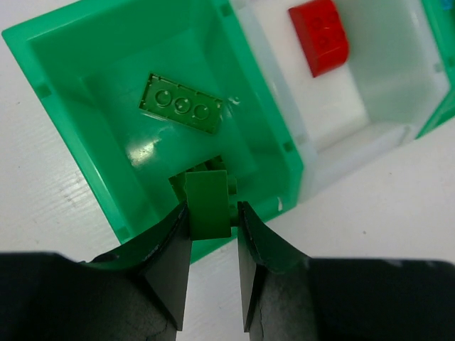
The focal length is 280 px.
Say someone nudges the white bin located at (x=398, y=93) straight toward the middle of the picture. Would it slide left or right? left
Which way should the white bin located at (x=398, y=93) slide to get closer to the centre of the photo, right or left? left
